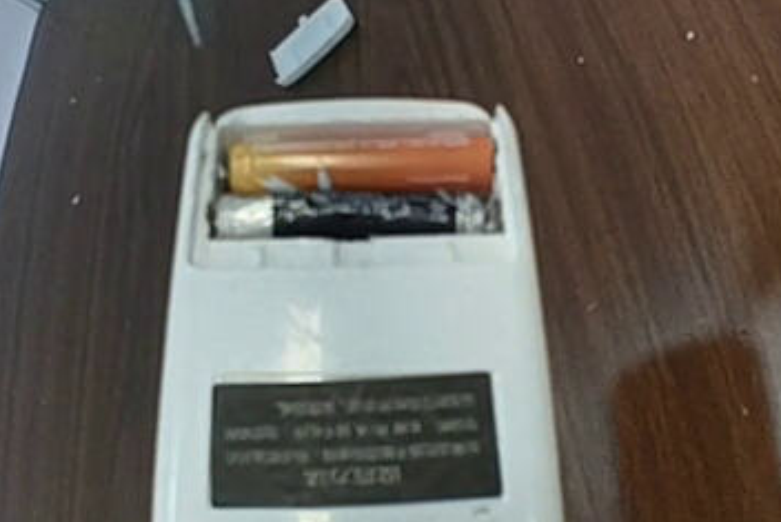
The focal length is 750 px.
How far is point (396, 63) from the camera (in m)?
0.326
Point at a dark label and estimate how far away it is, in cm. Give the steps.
Position in the image: (407, 436)
Endpoints: (211, 448), (495, 435)
Apparent span = sqrt((495 - 211)^2 + (448 - 435)^2) = 284 px
Physical span: about 3.6 cm
Depth = focal length * physical span / apparent span = 750 * 3.6 / 284 = 9.5 cm
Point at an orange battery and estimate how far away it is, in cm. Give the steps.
Position in the image: (331, 158)
Endpoints: (229, 161), (491, 161)
Apparent span = 491 - 229 = 262 px
Physical span: about 4.2 cm
Depth = focal length * physical span / apparent span = 750 * 4.2 / 262 = 12.0 cm
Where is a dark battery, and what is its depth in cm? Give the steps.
Position in the image: (322, 214)
Endpoints: (214, 215), (489, 215)
Apparent span = 489 - 214 = 275 px
Physical span: about 4.2 cm
Depth = focal length * physical span / apparent span = 750 * 4.2 / 275 = 11.5 cm
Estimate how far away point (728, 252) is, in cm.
20.0
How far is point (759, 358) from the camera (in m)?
0.183
